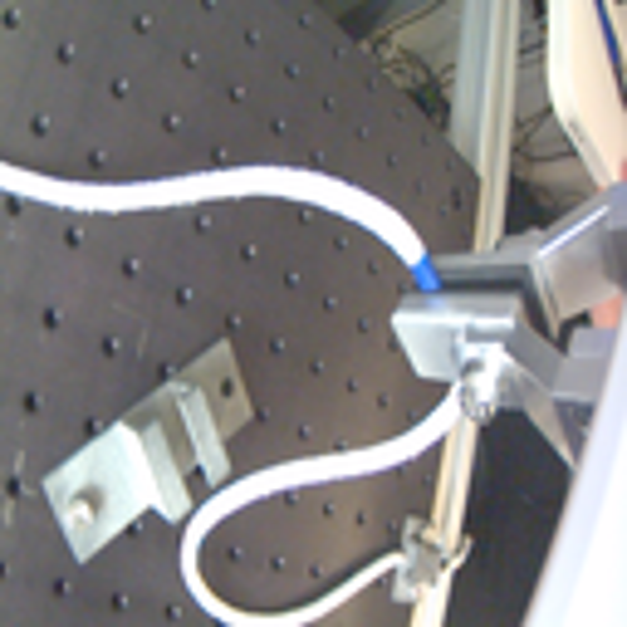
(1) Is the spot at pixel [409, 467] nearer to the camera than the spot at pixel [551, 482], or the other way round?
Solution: The spot at pixel [409, 467]
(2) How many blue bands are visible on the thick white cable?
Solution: One
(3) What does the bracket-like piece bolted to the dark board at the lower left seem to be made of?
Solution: Metal
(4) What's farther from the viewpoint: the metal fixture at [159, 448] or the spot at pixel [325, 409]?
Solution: The spot at pixel [325, 409]
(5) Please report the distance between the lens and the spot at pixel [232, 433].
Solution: About 22.3 cm
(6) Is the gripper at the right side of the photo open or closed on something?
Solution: Closed on something
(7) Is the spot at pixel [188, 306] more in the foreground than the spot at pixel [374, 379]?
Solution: Yes
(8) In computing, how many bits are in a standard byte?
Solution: Eight
